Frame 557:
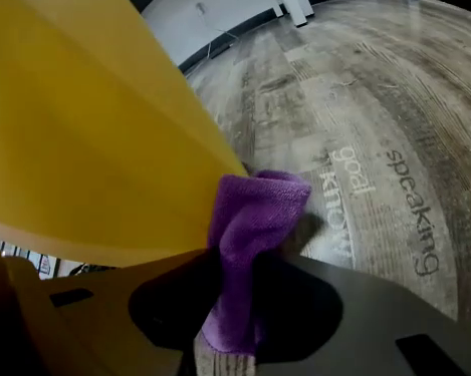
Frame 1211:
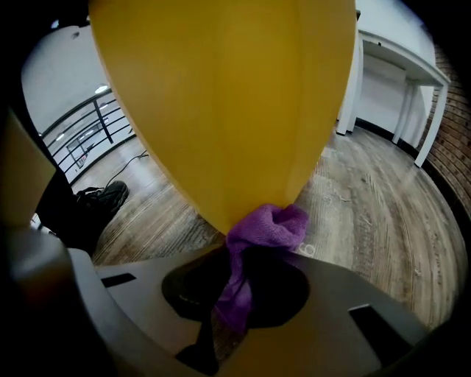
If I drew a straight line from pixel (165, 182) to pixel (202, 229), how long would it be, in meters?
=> 0.209 m.
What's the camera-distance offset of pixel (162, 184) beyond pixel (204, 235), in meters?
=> 0.120 m.
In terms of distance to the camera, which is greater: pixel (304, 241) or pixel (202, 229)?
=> Pixel (202, 229).
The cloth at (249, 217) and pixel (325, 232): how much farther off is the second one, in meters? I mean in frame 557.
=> 0.022 m.
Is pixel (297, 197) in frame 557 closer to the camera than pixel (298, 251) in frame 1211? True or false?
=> True.
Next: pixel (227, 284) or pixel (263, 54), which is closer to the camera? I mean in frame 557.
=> Pixel (227, 284).
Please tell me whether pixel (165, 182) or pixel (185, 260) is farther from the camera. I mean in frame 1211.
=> Pixel (165, 182).
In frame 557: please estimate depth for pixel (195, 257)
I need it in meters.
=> 0.086 m.
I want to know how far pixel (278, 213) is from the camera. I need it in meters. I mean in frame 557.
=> 0.102 m.
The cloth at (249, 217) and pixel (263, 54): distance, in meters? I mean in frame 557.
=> 0.580 m.
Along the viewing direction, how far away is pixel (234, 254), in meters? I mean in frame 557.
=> 0.098 m.
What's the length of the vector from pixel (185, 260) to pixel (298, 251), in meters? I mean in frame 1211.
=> 0.146 m.
